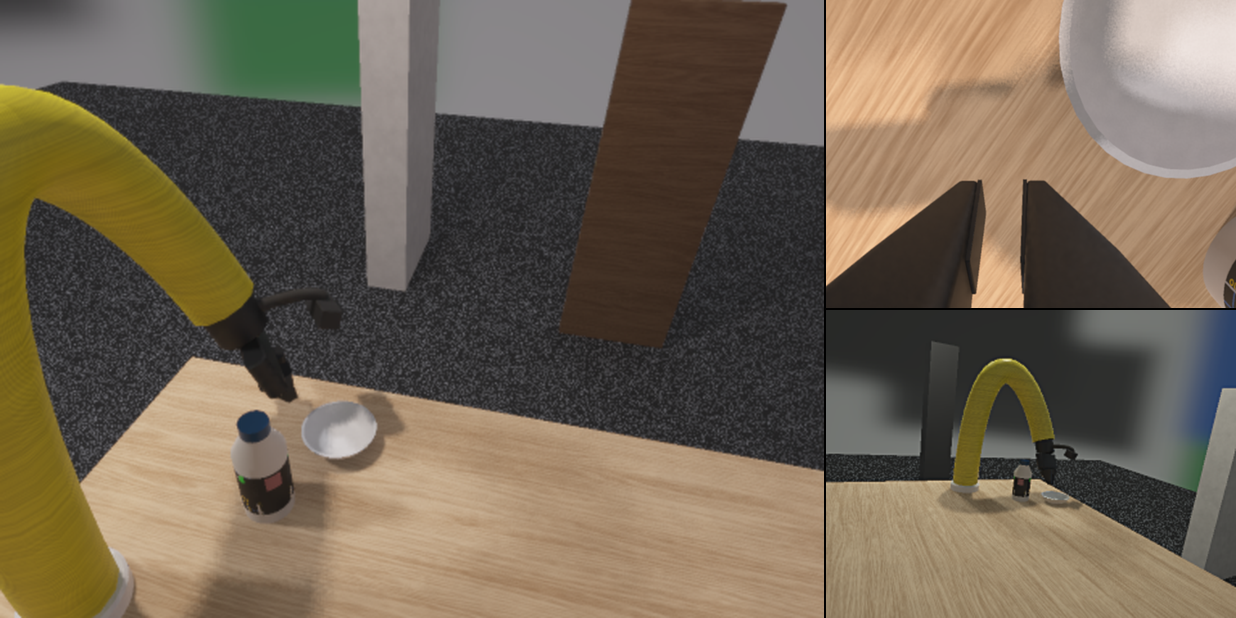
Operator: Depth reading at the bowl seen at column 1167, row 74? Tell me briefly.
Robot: Maybe 13.5 cm.
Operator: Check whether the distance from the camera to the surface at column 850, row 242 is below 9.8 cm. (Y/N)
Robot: N
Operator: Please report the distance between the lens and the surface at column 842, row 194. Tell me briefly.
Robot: About 13.6 cm.
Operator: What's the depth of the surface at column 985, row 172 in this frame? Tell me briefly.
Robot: Approximately 14.1 cm.
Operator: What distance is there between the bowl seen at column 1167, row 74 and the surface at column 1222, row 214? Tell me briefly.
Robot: Around 6.7 cm, point to point.
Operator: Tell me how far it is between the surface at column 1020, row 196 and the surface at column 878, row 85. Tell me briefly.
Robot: About 6.1 cm, straight-line.
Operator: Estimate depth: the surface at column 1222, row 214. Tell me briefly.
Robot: It's 16.3 cm away.
